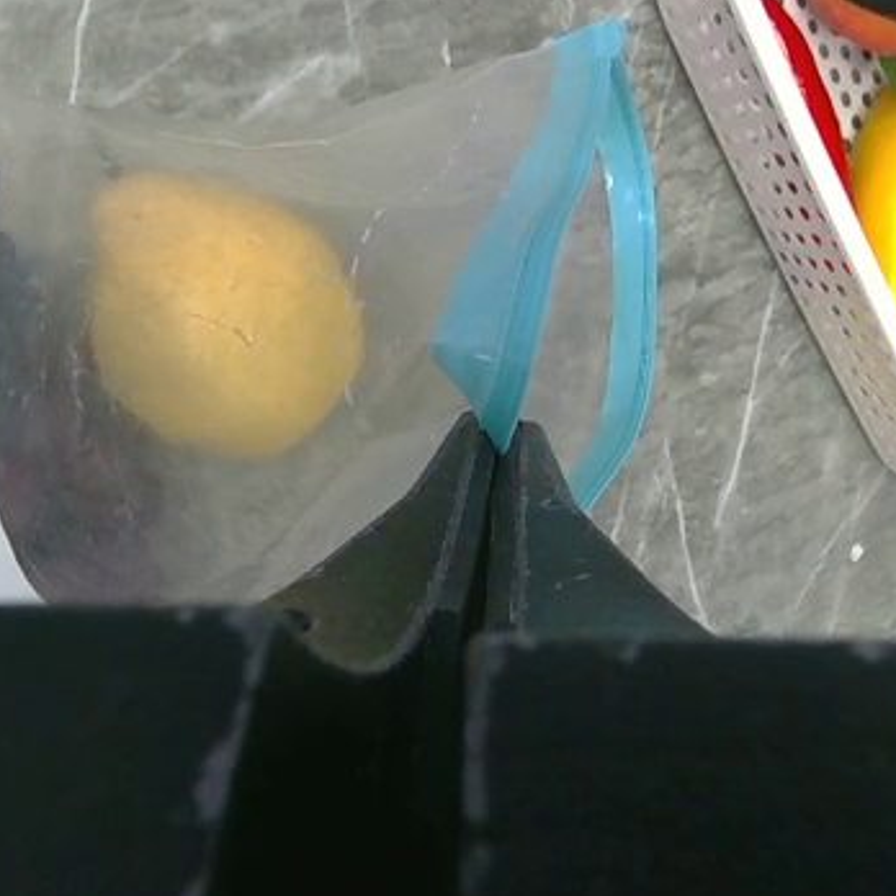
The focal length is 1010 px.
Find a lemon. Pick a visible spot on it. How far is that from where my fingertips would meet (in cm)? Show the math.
Where the fingertips would meet: pixel (507, 440), depth ≈ 14.9 cm
Lemon: pixel (222, 317), depth ≈ 27.4 cm
Ahead = object depth − fingertip depth = 27.4 − 14.9 = 12.5 cm
Right of the fingertips ≈ -8.2 cm
Down from the fingertips ≈ -1.8 cm
Distance = √(ahead² + right² + down²) = √(12.5² + (-8.2)² + (-1.8)²) = 15.1 cm
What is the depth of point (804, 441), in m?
0.46
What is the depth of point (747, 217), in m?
0.44
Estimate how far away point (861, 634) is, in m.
0.48
